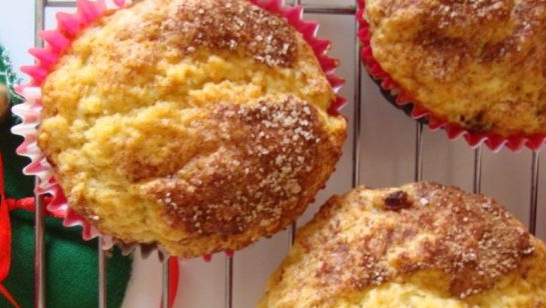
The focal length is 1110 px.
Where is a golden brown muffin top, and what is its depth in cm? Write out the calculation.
Pixel: (419, 240)
Opposite edges: (301, 242), (529, 236)
Apparent size = sqrt((529 - 301)**2 + (242 - 236)**2) = 228 px
Physical size ~ 5.9 cm
Depth = focal length * physical size / apparent size = 1110 * 5.9 / 228 = 28.7 cm
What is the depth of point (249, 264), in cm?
33.5
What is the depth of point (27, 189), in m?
0.327
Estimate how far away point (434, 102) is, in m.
0.298
